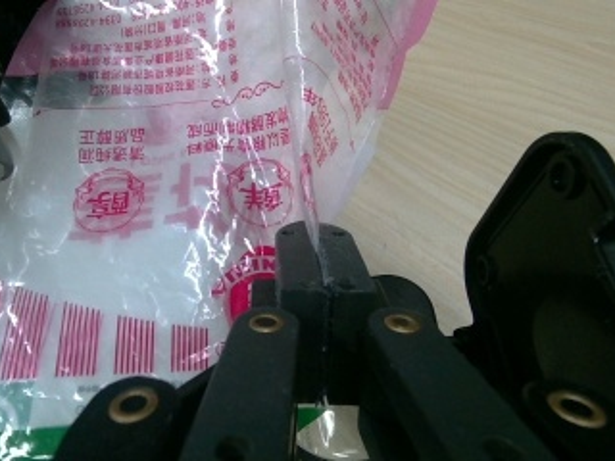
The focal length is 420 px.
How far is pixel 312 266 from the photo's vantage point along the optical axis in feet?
0.30

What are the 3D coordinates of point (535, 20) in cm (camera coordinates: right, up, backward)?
(17.9, 16.7, -34.3)

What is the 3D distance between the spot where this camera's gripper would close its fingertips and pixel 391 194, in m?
0.19

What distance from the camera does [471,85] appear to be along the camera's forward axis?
1.056 ft

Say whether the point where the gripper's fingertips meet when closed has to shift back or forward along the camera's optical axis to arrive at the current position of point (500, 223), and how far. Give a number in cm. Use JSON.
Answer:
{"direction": "forward", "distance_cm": 2.2}

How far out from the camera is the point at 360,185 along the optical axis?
0.30 meters

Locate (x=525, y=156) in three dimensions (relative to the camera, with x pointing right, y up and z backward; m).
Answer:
(0.056, 0.019, -0.111)

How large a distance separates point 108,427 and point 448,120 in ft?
1.00

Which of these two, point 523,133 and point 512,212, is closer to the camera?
point 512,212

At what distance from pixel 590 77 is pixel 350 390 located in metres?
0.32

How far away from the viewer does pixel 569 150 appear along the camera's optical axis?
0.322 feet

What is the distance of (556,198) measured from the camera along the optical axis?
0.10 m

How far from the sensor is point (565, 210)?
101mm

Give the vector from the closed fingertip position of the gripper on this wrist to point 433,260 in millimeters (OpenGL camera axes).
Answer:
(75, -11, -145)

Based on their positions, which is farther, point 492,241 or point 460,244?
point 460,244

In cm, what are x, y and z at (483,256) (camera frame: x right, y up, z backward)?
(5.8, -0.9, -14.3)

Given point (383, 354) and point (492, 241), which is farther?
point (492, 241)

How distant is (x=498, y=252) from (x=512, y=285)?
0.01 m

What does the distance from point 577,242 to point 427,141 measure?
21.9cm

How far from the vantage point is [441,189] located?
28.2 centimetres

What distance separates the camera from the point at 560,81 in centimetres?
30.7

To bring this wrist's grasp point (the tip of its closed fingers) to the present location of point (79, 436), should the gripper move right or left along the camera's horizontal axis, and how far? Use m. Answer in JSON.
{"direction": "left", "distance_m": 0.028}

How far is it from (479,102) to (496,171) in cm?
6.3

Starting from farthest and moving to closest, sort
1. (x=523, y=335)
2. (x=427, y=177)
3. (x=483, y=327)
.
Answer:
(x=427, y=177)
(x=483, y=327)
(x=523, y=335)

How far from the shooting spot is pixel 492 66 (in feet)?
1.07

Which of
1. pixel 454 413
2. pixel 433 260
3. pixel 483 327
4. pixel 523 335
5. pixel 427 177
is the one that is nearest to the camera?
pixel 454 413

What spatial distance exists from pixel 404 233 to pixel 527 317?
0.492 ft
